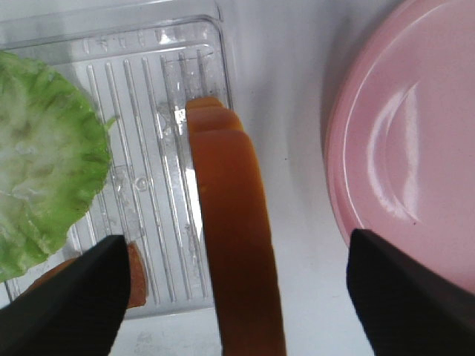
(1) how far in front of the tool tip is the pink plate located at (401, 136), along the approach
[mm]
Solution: 113 mm
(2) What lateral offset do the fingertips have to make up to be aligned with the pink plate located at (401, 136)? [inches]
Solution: Right: 4.0 in
